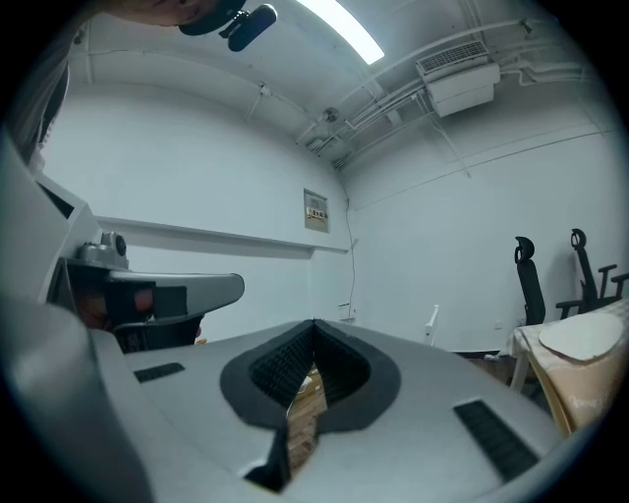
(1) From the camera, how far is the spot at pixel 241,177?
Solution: 1.21 metres
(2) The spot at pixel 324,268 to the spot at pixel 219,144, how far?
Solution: 1.75 metres
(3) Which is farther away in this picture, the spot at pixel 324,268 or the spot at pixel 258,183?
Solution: The spot at pixel 324,268
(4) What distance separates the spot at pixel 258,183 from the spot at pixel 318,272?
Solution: 1.17 metres
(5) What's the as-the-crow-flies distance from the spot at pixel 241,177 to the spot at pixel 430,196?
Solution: 2.03 metres
